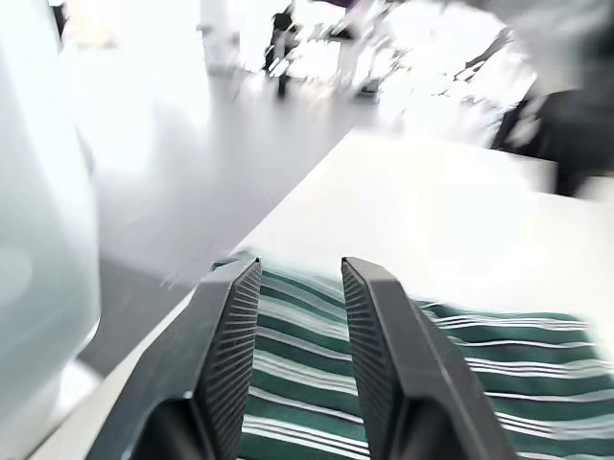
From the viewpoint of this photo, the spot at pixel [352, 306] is 86 mm away.
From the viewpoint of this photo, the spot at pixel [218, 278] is 76 mm away.
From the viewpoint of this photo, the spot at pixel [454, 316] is 254 mm away.
